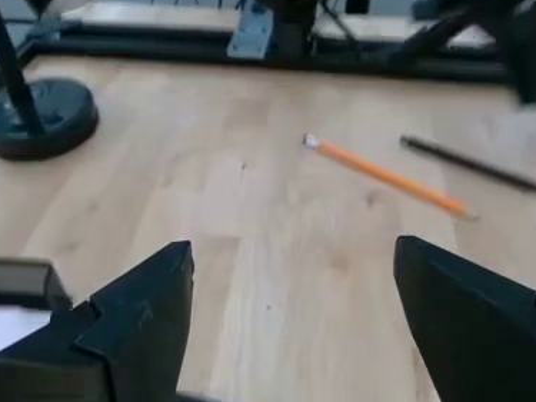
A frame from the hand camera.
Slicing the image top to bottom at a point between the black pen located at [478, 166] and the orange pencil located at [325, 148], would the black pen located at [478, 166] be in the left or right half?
Right.

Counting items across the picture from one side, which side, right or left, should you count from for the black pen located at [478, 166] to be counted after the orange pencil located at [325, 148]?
Left.

